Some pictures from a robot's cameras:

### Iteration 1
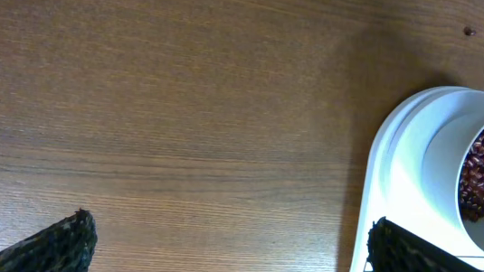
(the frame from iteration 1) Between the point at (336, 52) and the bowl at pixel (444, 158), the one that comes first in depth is the bowl at pixel (444, 158).

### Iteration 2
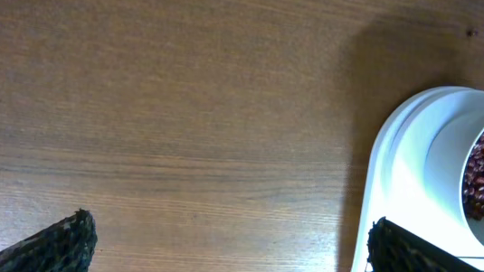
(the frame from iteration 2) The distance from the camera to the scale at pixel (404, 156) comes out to twenty-five centimetres.
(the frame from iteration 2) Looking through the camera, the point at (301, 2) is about twenty-six centimetres away.

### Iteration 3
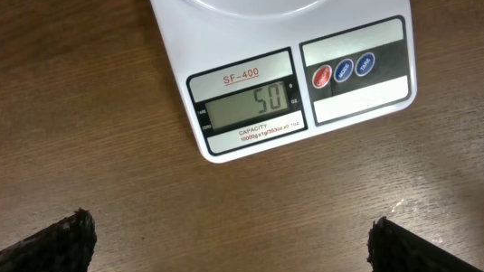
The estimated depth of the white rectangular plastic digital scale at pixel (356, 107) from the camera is twenty centimetres.

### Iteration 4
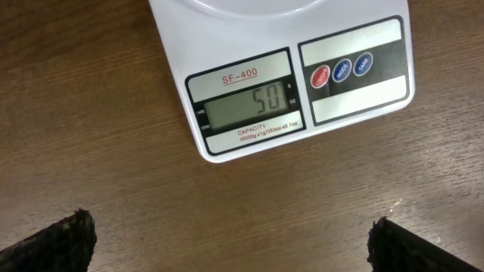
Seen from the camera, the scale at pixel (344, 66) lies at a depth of nineteen centimetres.
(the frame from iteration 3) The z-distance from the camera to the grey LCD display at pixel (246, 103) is nineteen centimetres.
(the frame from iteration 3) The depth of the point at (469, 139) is twenty-two centimetres.
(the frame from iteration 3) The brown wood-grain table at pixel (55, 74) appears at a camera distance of twenty centimetres.
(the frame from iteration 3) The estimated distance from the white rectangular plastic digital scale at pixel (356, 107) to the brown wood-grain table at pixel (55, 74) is twenty-one centimetres.
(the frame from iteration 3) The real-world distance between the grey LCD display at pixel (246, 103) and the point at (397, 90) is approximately ten centimetres.
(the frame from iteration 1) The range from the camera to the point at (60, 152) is twenty-four centimetres.
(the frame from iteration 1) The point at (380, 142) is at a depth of twenty-six centimetres.
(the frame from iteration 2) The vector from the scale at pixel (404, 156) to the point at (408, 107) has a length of five centimetres.
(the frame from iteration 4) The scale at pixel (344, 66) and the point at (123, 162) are seventeen centimetres apart.
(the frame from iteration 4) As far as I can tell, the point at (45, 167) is twenty-one centimetres from the camera.
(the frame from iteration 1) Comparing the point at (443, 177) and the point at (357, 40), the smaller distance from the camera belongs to the point at (443, 177).
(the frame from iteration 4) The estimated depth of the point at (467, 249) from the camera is twenty-four centimetres.
